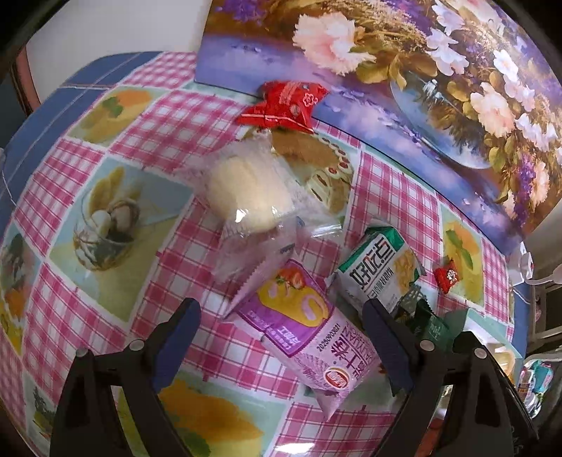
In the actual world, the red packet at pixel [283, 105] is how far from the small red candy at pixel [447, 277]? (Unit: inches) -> about 9.0 in
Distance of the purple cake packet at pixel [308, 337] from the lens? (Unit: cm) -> about 10.3 cm
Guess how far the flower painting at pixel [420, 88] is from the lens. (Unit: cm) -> about 14.8 cm
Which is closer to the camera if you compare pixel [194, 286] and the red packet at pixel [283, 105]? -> pixel [194, 286]
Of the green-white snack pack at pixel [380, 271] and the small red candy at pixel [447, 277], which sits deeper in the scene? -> the small red candy
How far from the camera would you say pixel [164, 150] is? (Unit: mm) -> about 168 mm
